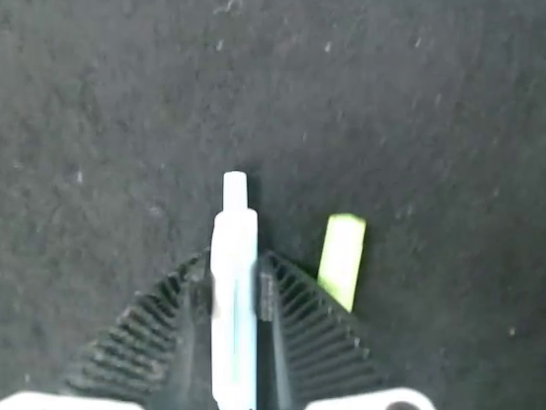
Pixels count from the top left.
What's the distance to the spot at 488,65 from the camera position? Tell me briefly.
The spot at 488,65 sits about 10.8 cm away.
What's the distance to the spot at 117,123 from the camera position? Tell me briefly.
The spot at 117,123 sits about 11.3 cm away.
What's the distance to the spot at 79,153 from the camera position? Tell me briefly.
The spot at 79,153 sits about 11.5 cm away.
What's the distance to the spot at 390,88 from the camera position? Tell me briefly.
The spot at 390,88 sits about 11.0 cm away.
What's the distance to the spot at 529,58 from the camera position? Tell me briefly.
The spot at 529,58 sits about 10.7 cm away.
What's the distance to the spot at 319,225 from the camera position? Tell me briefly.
The spot at 319,225 sits about 11.8 cm away.
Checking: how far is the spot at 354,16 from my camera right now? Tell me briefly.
Looks like 10.6 cm.
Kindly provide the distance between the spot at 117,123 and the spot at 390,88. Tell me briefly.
roughly 6.9 cm
